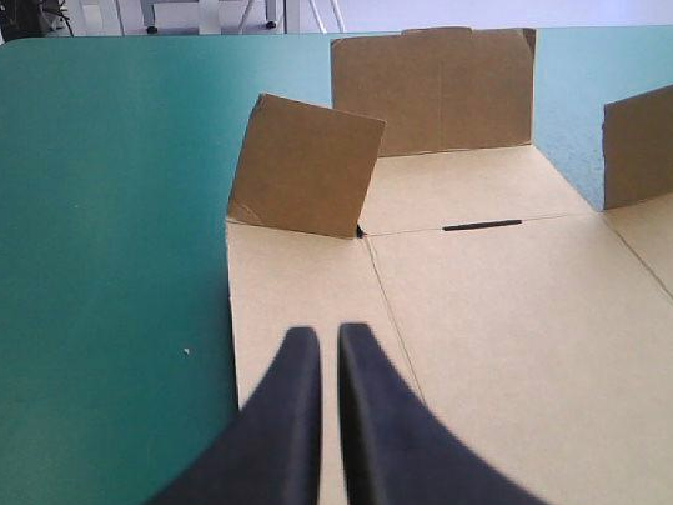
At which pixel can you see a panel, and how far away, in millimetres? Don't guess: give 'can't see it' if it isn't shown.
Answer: (526, 315), 388 millimetres
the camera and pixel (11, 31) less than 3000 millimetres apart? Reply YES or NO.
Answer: YES.
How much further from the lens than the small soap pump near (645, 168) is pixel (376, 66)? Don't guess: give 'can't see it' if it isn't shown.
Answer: can't see it
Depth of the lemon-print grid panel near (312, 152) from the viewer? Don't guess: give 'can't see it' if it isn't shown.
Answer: can't see it
